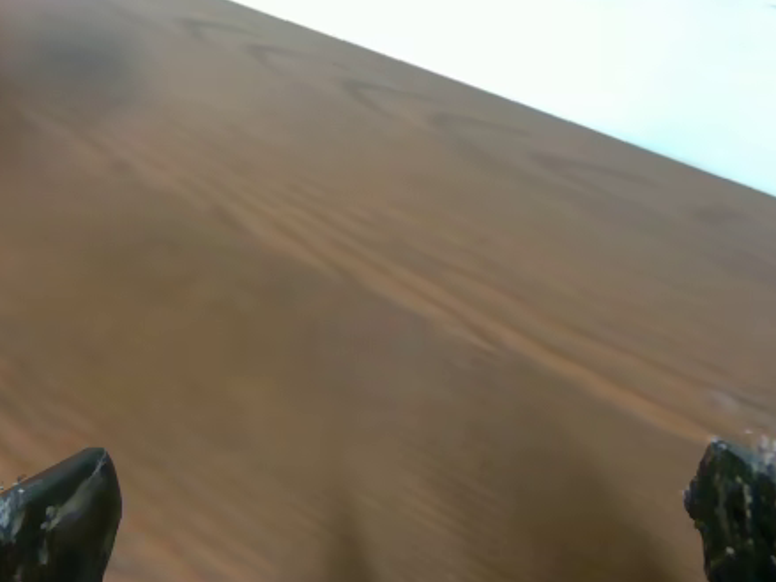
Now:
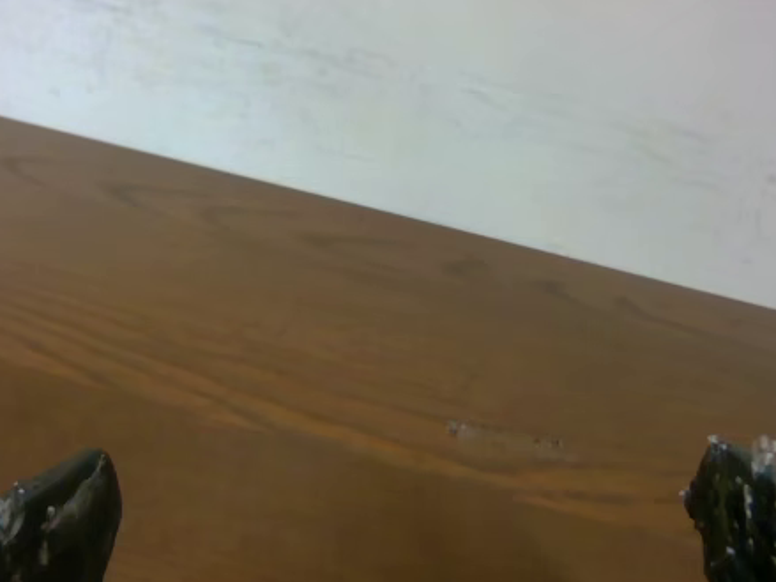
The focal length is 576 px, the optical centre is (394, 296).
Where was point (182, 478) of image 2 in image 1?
[423, 386]
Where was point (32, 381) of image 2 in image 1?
[284, 263]
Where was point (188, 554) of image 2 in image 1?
[430, 464]
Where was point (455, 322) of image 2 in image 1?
[705, 276]
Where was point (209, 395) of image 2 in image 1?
[446, 307]
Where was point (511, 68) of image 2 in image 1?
out of view
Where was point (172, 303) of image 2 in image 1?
[407, 208]
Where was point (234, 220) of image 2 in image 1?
[464, 130]
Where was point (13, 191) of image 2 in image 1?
[260, 79]
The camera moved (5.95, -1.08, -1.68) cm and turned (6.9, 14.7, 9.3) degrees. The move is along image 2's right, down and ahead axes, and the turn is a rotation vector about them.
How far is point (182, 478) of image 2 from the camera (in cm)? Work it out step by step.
Same point in image 1: (423, 386)
Lens distortion: small
Without the rotation = (423, 386) rotated by (-6.9, -14.7, -9.3) degrees = (294, 467)
Disparity in x = 294 − 182 = 112 px
Pixels from centre = 294 − 394 = -100 px
Depth = (focal length × move right − pixels from centre × move ahead) / disparity = (576 × 5.95 − (-100) × (-1.68)) / 112 = (3427.2 − 168) / 112 = 3259.2 / 112 = 29.1 cm
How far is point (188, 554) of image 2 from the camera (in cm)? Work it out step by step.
Same point in image 1: (430, 464)
Lens distortion: small
Without the rotation = (430, 464) rotated by (-6.9, -14.7, -9.3) degrees = (314, 549)
Disparity in x = 314 − 188 = 126 px
Pixels from centre = 314 − 394 = -80 px
Depth = (focal length × move right − pixels from centre × move ahead) / disparity = (576 × 5.95 − (-80) × (-1.68)) / 126 = (3427.2 − 134.4) / 126 = 3292.8 / 126 = 26.1 cm
